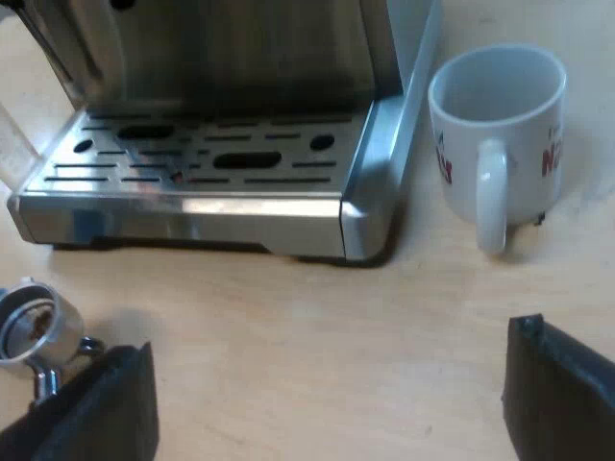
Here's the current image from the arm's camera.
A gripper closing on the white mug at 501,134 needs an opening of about 7.8 cm.
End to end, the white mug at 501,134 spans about 13.9 cm.
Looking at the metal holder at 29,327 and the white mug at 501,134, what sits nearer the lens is the white mug.
